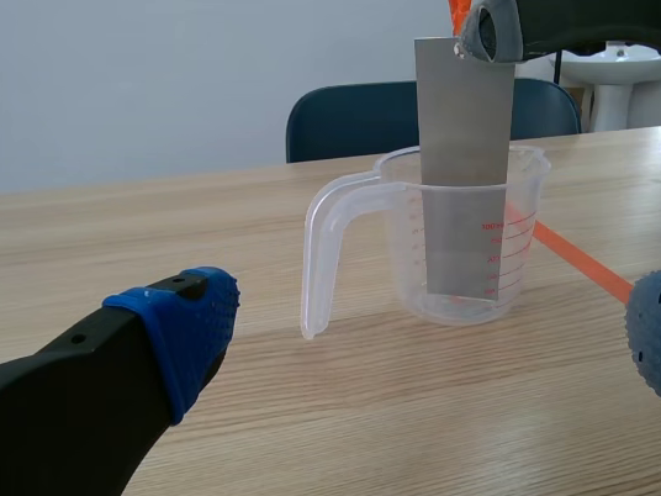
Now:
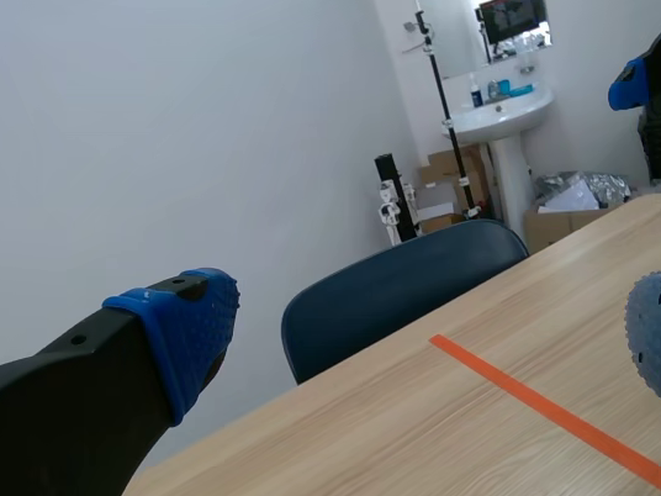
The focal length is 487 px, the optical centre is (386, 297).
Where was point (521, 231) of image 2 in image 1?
hidden
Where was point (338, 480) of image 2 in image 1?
[274, 220]
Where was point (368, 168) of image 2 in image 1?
hidden
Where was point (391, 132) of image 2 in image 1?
hidden
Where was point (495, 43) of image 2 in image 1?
out of view
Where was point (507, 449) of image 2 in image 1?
hidden
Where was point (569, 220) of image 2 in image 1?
hidden
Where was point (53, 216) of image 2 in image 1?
out of view
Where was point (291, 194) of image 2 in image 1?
[369, 53]
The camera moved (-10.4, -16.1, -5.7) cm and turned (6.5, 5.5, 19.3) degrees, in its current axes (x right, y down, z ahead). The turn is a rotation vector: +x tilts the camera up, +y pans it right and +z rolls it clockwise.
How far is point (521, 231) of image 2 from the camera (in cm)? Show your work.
In image 1: hidden, so can't triangulate
Depth ~ 248.0 cm
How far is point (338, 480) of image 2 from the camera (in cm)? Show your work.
In image 1: (274, 220)
Lens distortion: small
Without the rotation = (274, 220) rotated by (-6.5, -5.5, -19.3) degrees = (215, 323)
Disparity in y = 323 - 480 = -157 px
Pixels from centre = 323 - 297 = 26 px
Depth = (focal length * move down - pixels from centre * move ahead) / disparity = (487 * (-16.1) - 26 * (-5.7)) / (-157) = (-7840.7 - (-148.2)) / (-157) = -7692.5 / (-157) = 49.0 cm
